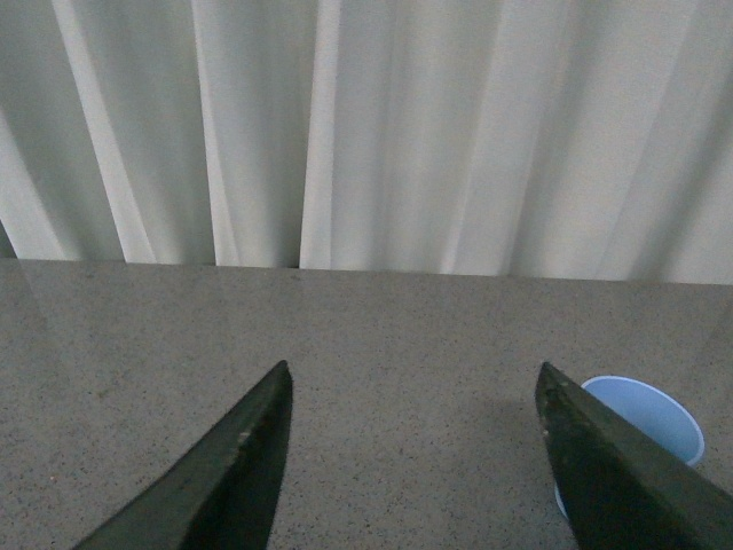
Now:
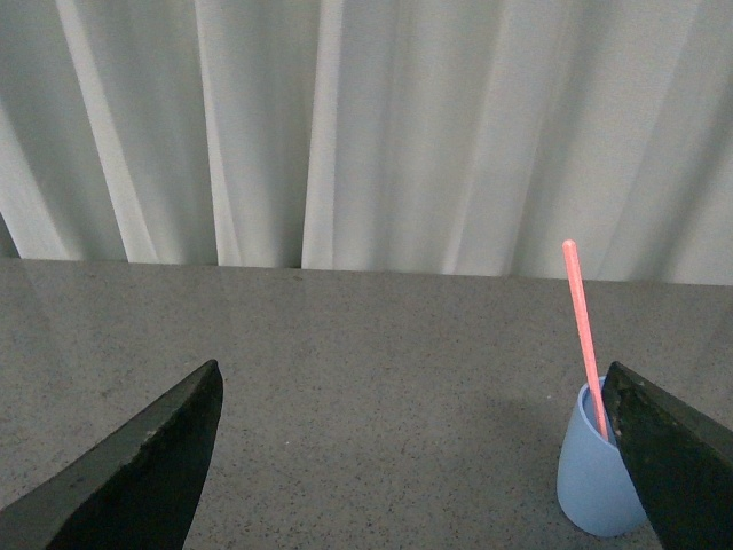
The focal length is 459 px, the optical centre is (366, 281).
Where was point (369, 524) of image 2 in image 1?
[367, 524]
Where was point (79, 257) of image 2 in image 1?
[76, 257]
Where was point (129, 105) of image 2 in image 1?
[127, 105]
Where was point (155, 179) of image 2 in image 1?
[152, 179]
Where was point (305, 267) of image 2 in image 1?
[303, 267]
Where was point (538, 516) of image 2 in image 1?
[537, 516]
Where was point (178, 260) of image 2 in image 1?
[175, 260]
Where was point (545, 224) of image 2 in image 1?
[544, 223]
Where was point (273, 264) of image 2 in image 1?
[271, 263]
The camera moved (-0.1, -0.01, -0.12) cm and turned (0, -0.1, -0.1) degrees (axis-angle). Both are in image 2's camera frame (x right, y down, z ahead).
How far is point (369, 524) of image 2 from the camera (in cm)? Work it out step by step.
Same point in image 1: (367, 524)
Lens distortion: small
Corrected for the turn = (367, 524) rotated by (0, 0.1, 0.1) degrees = (367, 524)
Shift in x = 367 - 369 = -2 px, too small to triangulate
Depth ≈ 34.0 cm
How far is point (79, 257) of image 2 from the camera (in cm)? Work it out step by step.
Same point in image 1: (76, 257)
Lens distortion: small
Corrected for the turn = (76, 257) rotated by (0, 0.1, 0.1) degrees = (77, 257)
Shift in x = 77 - 79 = -2 px, too small to triangulate
Depth ≈ 67.0 cm
